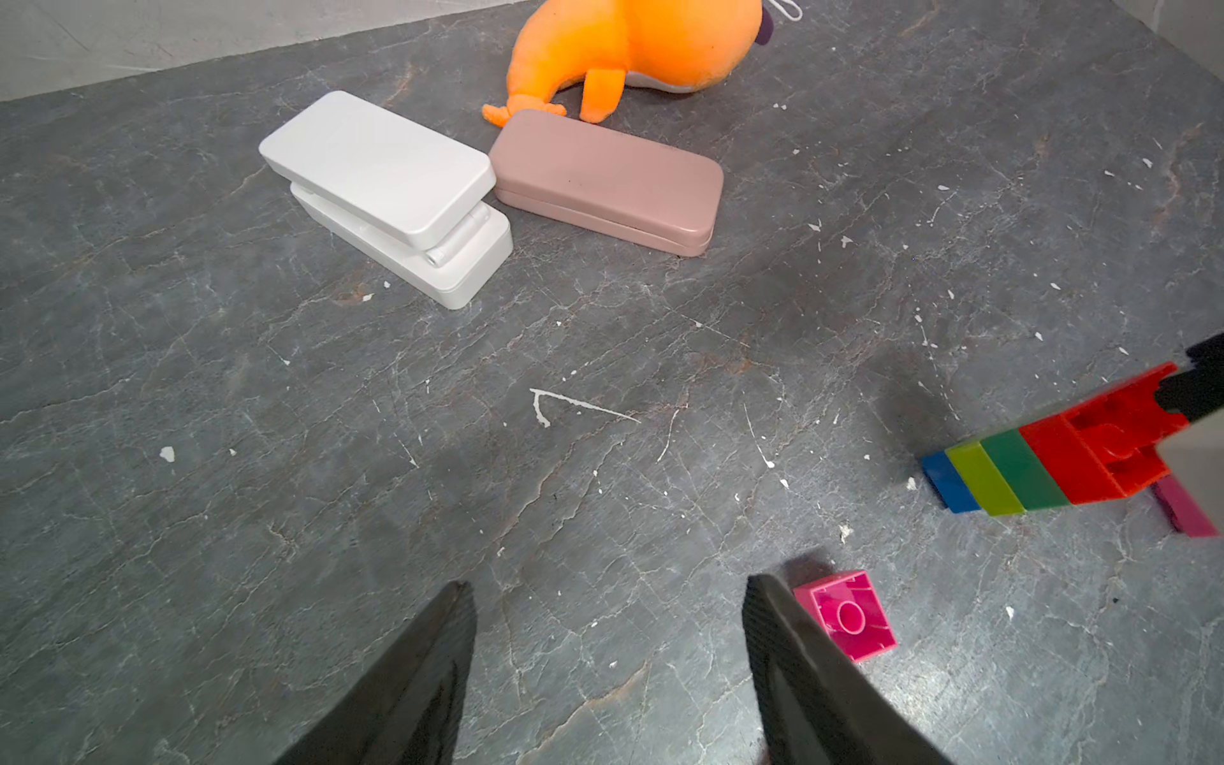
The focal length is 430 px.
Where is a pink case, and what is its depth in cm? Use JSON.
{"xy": [609, 182], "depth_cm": 28.9}
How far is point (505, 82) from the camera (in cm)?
36.5
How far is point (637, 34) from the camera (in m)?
0.31
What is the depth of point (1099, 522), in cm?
24.6
